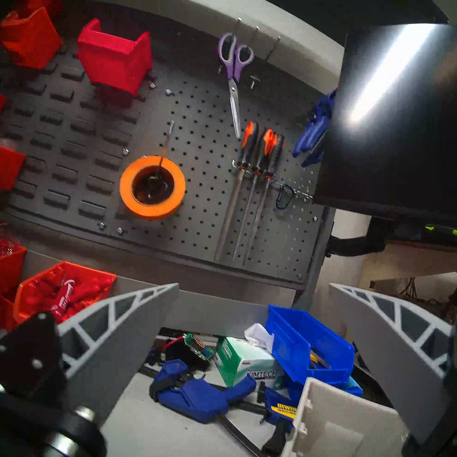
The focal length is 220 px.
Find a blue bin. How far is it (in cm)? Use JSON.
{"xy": [296, 334], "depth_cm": 38.0}
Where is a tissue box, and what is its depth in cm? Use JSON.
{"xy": [236, 357], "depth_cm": 41.0}
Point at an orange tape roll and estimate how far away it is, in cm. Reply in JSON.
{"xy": [132, 184], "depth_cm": 38.4}
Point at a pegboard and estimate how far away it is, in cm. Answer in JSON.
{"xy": [81, 132], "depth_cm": 38.7}
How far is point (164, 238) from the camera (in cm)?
45.2
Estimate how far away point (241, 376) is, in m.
0.400
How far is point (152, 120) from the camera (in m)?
0.434
